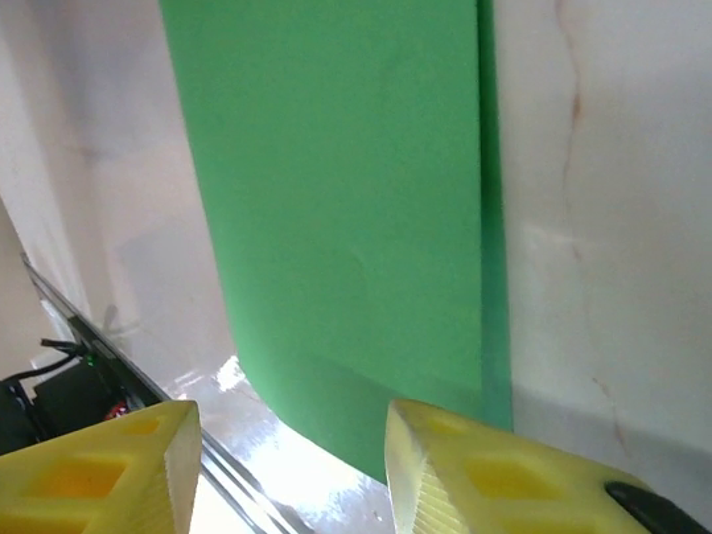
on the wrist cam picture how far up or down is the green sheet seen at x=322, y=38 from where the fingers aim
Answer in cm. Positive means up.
6.2
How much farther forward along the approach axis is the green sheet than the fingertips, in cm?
4.4
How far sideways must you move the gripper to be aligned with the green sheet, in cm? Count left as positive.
-0.6
